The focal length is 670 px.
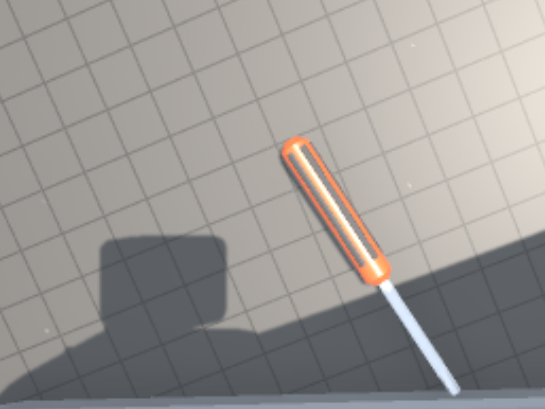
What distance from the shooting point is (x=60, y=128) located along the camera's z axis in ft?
1.016

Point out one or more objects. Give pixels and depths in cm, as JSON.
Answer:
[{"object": "screwdriver", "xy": [355, 238], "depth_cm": 26.9}]

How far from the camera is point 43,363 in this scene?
32.0 cm

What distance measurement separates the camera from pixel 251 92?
288 mm

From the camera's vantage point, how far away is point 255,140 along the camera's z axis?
289mm

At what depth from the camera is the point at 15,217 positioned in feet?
1.042

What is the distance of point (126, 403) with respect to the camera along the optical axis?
30.5 cm
